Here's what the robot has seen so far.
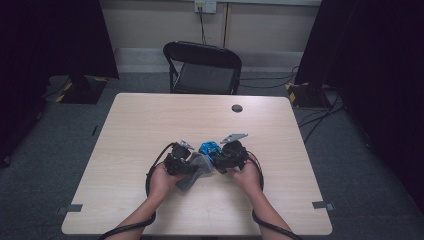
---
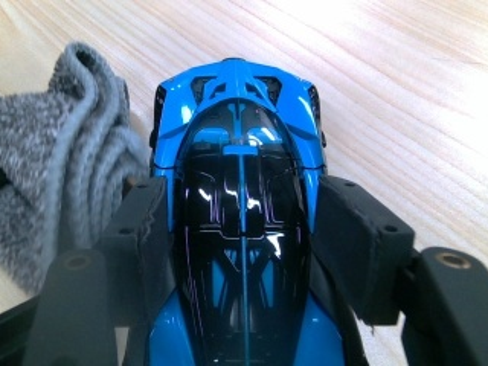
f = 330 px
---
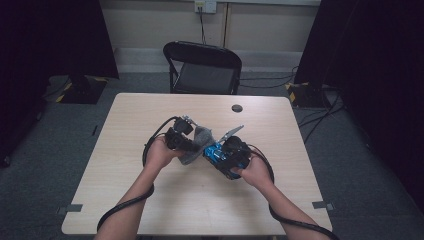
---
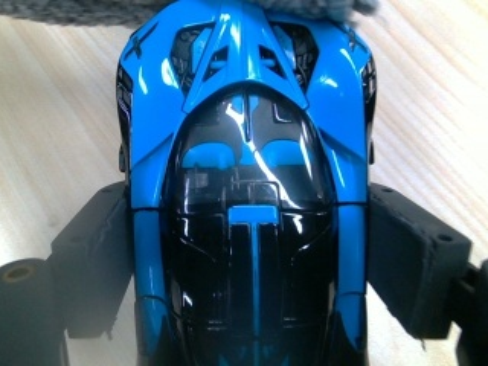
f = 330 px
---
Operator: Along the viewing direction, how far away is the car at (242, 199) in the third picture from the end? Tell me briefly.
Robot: Its depth is about 0.101 meters.
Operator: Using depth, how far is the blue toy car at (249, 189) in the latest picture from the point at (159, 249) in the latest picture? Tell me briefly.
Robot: Looks like 0.024 meters.
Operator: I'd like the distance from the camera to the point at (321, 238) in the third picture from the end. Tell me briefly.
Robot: Approximately 0.092 meters.
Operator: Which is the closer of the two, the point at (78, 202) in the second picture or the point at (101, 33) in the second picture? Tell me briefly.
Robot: It's the point at (78, 202) in the second picture.
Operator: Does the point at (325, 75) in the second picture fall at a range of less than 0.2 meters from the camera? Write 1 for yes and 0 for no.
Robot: 1
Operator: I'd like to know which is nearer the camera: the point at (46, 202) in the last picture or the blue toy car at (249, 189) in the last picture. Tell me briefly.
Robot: Looks like the blue toy car at (249, 189) in the last picture.
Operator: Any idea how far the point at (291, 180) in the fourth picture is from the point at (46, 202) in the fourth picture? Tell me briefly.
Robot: Somewhere around 0.139 meters.
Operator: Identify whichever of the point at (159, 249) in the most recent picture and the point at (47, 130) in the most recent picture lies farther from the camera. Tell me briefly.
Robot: I think the point at (47, 130) in the most recent picture.
